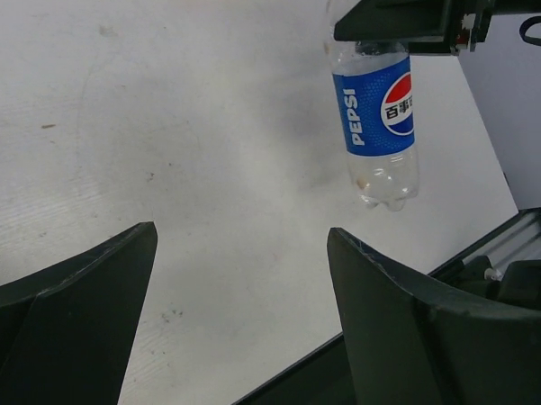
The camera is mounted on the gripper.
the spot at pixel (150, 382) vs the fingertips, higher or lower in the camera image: lower
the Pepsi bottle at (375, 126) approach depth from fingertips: 155 mm
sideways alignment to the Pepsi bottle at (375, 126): right 108 mm
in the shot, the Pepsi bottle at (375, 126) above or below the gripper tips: above
